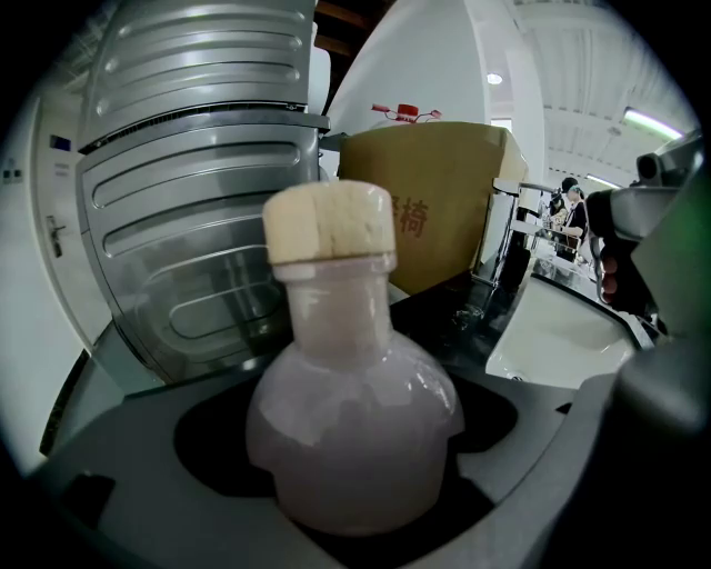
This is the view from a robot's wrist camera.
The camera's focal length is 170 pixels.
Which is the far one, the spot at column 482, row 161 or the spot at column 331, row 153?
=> the spot at column 331, row 153
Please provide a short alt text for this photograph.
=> A fisheye view of a stoppered, round-bellied bottle in front of a gripper, with a large carton and metal panels behind it.
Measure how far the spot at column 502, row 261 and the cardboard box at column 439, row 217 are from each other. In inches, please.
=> Around 6.6 in, point to point.
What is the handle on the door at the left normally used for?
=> It is normally used for opening and closing the door.
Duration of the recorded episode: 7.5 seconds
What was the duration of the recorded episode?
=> 7.5 seconds
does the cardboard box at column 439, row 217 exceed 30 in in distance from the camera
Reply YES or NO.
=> NO.
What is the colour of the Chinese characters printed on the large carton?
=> Red
